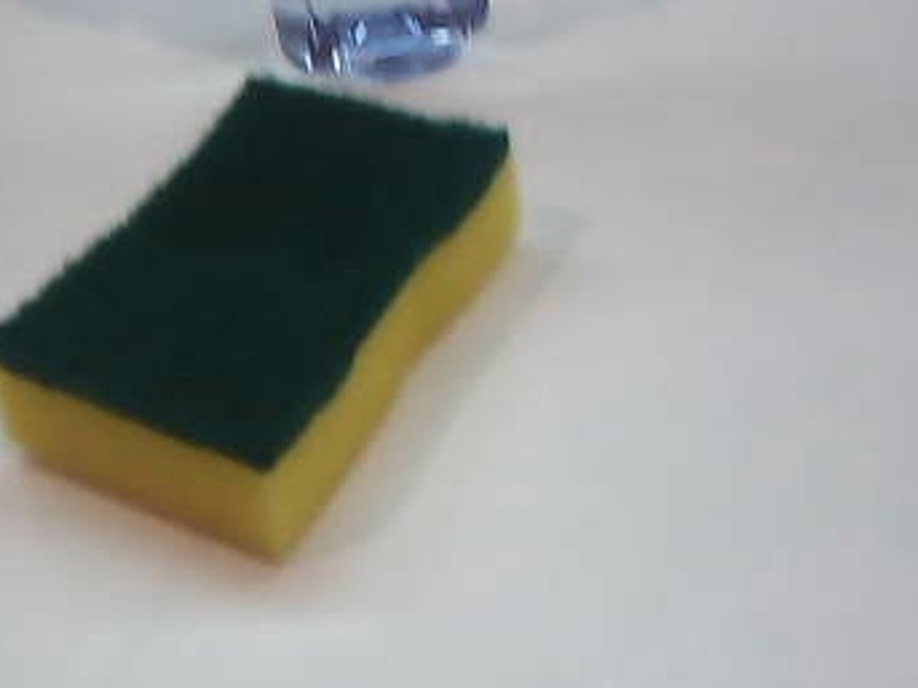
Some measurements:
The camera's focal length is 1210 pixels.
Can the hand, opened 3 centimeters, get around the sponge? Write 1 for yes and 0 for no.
0

